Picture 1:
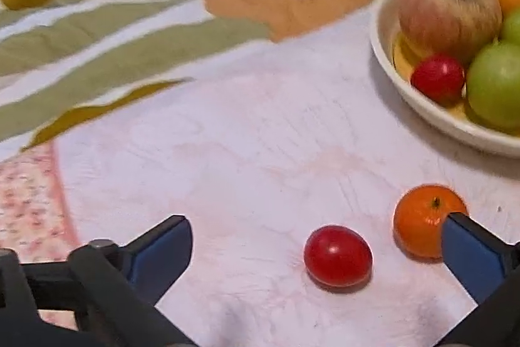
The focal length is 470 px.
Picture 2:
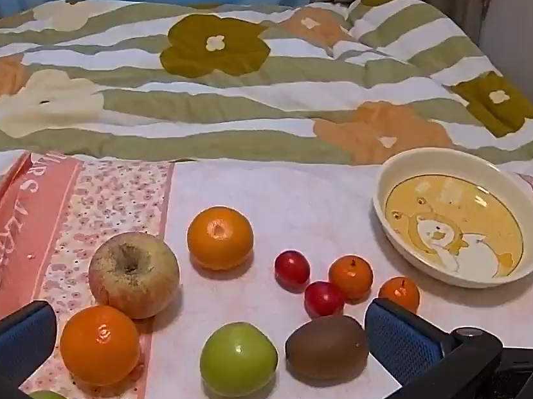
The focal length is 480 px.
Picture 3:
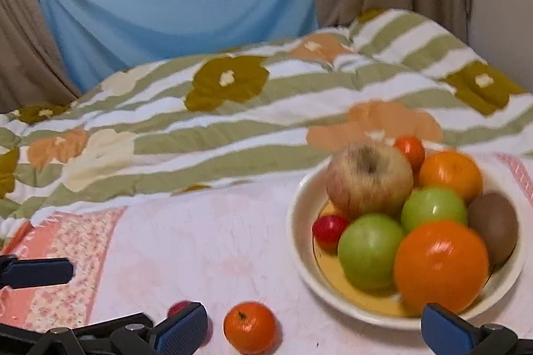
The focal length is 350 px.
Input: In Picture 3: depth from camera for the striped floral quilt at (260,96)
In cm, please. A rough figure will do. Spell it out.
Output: Eighty-one centimetres
